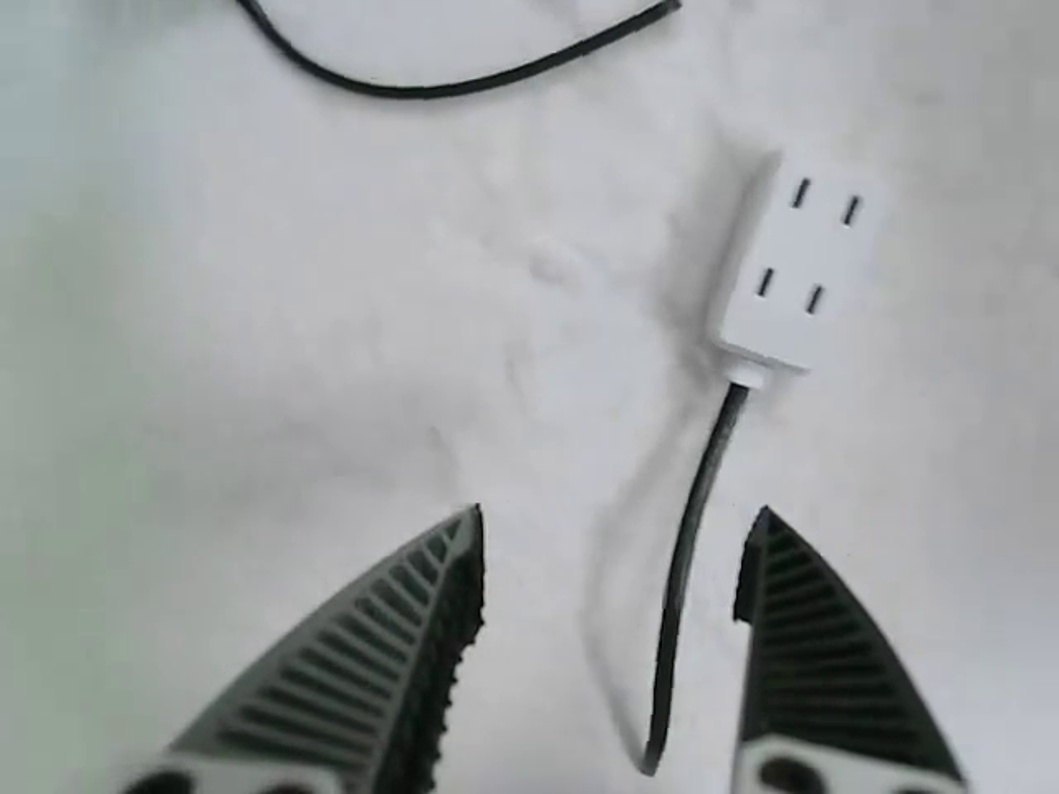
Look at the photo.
### Is the white plastic outlet socket more than 0.02 m wide, edge to edge?
Yes

### how long is the white plastic outlet socket
I need it in metres. Roughly is fine.
About 0.05 m.

### What distance separates the white plastic outlet socket from the camera, in metres? Roughly is fine.
It's 0.19 m away.

